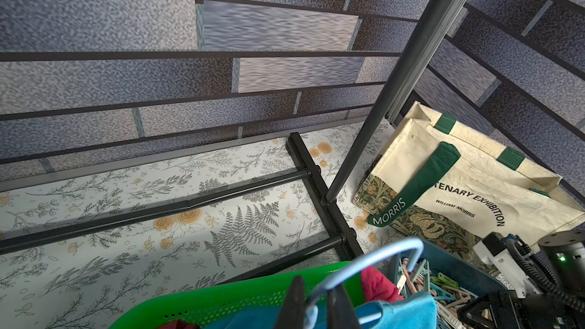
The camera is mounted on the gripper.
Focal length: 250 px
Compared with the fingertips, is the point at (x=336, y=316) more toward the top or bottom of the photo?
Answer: bottom
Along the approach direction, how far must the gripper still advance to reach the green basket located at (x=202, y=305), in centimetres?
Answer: 13 cm
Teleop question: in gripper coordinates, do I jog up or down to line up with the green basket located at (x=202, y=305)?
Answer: down
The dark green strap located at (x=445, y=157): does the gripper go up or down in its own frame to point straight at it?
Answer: down
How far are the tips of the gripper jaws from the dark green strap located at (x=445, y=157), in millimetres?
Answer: 416 mm
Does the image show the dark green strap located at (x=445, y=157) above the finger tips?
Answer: yes
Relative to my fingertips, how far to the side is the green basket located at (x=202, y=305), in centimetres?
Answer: left: 14 cm
